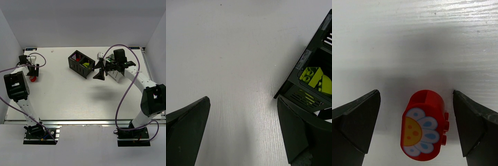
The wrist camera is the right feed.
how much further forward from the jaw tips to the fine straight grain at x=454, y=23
Something like 4.0 centimetres.

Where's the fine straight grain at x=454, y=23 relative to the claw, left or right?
Right, as far as I can tell.

